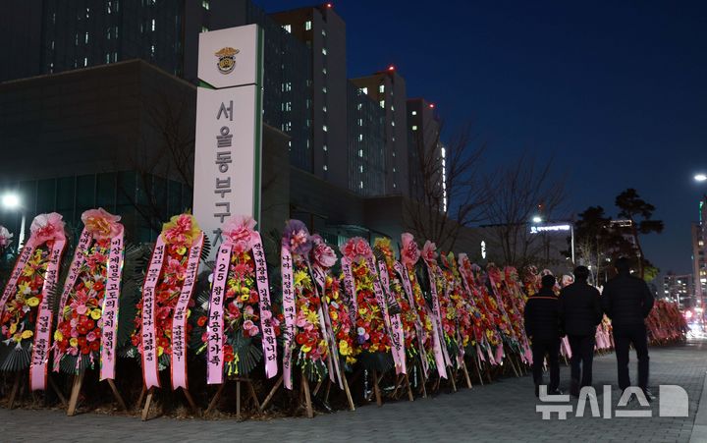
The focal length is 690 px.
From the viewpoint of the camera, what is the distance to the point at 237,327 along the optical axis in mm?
8039

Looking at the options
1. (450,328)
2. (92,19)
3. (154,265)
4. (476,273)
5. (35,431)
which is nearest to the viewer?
(35,431)

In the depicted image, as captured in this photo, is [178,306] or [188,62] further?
[188,62]

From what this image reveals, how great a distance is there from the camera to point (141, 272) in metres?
8.91

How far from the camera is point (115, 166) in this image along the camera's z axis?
29.4 metres

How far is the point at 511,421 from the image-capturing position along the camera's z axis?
784 centimetres

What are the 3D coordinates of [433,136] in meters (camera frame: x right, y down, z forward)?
(3.04, -3.24, 26.25)

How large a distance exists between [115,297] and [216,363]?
5.41ft

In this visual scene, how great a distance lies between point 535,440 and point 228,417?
350 cm

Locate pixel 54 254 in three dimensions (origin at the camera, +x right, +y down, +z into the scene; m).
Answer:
(-3.95, 0.44, 9.15)

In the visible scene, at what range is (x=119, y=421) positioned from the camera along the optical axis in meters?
7.80

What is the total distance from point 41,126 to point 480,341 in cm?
2653

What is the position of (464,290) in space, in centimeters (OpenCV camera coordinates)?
(203, 125, 1262)

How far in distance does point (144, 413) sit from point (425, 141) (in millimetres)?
19556

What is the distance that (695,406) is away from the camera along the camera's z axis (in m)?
9.07

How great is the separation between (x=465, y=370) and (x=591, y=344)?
2.58 meters

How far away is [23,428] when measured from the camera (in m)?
7.35

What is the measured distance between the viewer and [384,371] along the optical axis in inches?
372

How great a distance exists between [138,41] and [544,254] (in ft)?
107

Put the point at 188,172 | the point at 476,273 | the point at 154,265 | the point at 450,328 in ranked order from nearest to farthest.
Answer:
1. the point at 154,265
2. the point at 450,328
3. the point at 476,273
4. the point at 188,172

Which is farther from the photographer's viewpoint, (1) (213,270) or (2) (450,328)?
(2) (450,328)

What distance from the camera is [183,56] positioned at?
55.6 metres

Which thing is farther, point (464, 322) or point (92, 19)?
point (92, 19)
